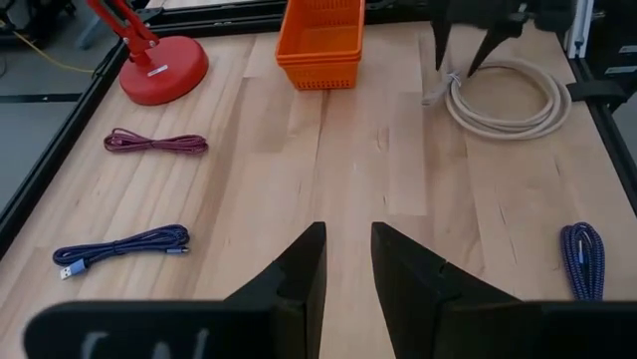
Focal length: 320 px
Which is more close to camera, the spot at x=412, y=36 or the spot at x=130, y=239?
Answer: the spot at x=130, y=239
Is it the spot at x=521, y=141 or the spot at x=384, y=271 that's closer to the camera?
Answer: the spot at x=384, y=271
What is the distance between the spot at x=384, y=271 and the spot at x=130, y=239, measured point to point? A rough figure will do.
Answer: 15 in
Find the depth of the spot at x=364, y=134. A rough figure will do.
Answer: 17 in
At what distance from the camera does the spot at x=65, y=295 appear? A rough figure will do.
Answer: 14 in
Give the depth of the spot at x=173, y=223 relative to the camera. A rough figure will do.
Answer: 16 in
